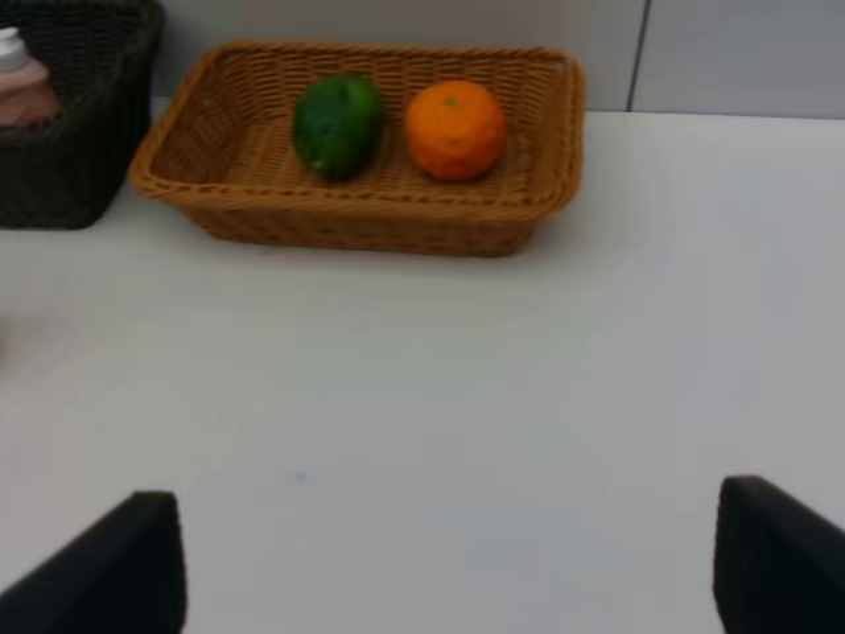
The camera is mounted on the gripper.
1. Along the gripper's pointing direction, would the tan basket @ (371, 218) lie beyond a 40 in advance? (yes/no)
no
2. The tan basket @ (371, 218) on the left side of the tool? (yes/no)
yes
